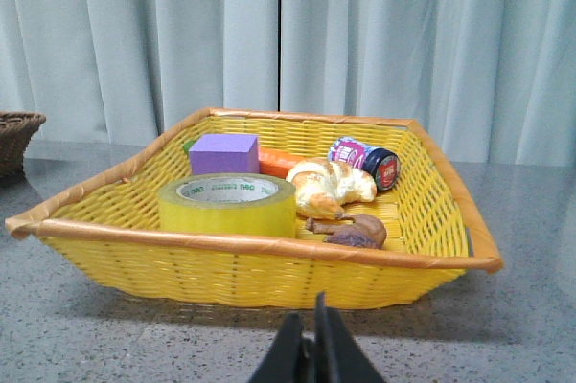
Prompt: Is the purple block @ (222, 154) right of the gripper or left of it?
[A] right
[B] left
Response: [B] left

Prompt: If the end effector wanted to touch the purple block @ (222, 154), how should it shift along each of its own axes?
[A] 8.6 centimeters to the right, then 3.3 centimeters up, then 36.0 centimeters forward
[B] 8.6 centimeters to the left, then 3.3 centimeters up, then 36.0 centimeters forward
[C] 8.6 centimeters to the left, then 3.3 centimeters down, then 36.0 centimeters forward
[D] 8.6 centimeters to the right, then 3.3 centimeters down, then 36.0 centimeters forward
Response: [C] 8.6 centimeters to the left, then 3.3 centimeters down, then 36.0 centimeters forward

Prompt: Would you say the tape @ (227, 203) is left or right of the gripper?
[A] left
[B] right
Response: [A] left

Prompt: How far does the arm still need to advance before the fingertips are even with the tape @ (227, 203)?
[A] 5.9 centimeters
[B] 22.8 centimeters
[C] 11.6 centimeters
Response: [B] 22.8 centimeters

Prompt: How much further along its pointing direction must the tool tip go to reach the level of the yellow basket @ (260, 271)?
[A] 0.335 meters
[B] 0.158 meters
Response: [B] 0.158 meters

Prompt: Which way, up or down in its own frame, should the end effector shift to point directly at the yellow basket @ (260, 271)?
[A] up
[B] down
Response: [B] down

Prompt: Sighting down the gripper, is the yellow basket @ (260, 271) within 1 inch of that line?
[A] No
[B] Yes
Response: [A] No

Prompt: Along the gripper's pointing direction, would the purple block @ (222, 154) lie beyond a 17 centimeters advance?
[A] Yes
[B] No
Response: [A] Yes

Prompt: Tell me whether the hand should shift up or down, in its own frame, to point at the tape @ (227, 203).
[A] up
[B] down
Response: [B] down

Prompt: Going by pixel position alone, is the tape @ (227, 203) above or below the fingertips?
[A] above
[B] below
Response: [A] above

